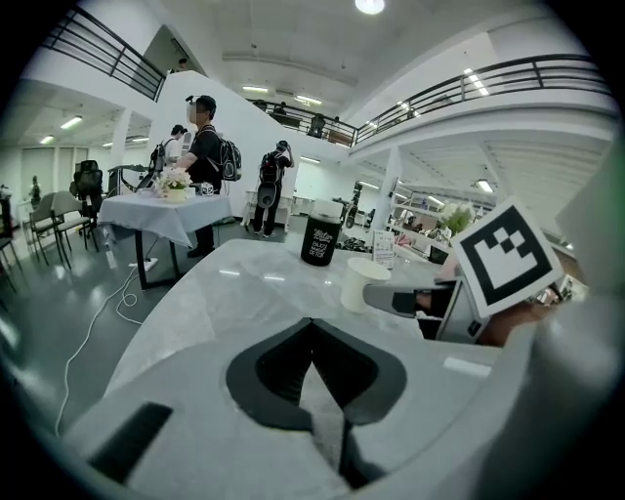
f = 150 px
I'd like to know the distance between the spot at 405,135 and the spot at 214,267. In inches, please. 139.8 inches.
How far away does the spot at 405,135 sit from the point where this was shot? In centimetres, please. 219.7 centimetres.
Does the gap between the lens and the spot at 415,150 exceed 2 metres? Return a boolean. True
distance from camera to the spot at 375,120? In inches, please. 130.3 inches.
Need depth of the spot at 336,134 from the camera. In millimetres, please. 4344 millimetres.
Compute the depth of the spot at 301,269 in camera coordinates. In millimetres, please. 328 millimetres.
